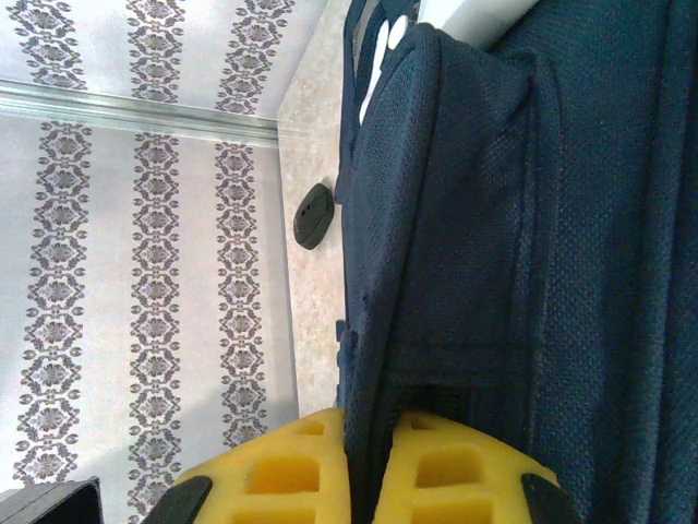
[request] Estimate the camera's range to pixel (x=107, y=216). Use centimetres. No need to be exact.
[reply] 68 centimetres
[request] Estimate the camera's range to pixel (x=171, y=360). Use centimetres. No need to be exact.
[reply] 67 centimetres
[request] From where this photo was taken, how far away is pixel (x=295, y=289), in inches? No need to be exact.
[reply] 26 inches
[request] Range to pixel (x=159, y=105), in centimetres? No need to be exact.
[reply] 73 centimetres
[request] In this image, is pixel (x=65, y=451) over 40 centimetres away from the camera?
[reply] yes
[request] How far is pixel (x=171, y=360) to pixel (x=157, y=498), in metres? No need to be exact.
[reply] 0.19 metres
